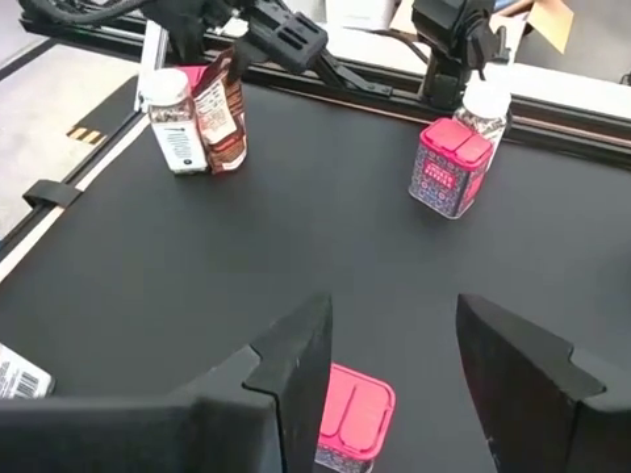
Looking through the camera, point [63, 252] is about 44.1cm away.
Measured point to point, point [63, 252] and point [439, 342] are 37.0cm apart.
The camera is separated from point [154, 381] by 36.0cm.
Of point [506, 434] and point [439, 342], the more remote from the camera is point [439, 342].
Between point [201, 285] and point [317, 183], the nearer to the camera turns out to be point [201, 285].
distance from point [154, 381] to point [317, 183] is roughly 25.9cm
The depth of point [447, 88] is 51.2cm.
